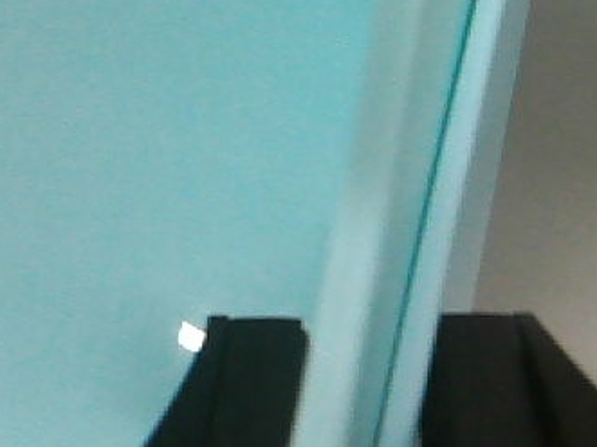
(1) Seen from the camera, which is farther off, point [222, 392] or point [329, 80]?
Solution: point [329, 80]
(2) Estimate the distance from the camera to point [390, 69].
Solution: 10.9 cm
(3) How far off is point [367, 181] from whoever took this picture?
Solution: 10.7 cm
(4) What is the depth value of point [397, 336]?
Solution: 10.6 cm
(5) Say the depth of point [596, 411].
Solution: 8.8 cm
(6) Quick sanity check: point [354, 33] more than 40 cm out from the camera?
Solution: no
